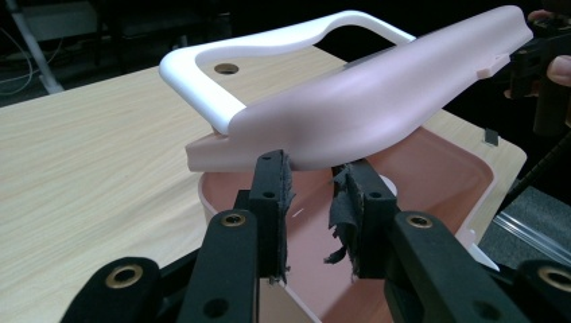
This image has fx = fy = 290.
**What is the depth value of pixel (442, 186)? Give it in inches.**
I'd say 11.7in.

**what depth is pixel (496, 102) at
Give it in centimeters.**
Somewhere near 94.4cm.

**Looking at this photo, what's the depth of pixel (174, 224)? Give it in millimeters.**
Pixel (174, 224) sits about 325mm away.

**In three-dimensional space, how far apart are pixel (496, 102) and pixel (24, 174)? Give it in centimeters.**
Best guess: 118.3cm.

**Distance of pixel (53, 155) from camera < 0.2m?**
no

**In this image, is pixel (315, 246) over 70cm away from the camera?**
no

